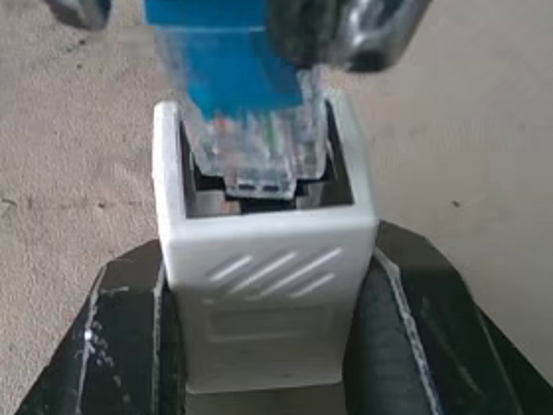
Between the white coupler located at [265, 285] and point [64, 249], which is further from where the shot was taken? Point [64, 249]
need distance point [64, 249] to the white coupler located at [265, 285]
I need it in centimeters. 3.4 centimeters
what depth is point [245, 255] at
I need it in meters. 0.076 meters
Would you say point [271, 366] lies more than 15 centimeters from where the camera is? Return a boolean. False
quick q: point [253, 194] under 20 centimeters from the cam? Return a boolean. True
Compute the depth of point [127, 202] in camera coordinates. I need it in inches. 4.1 inches
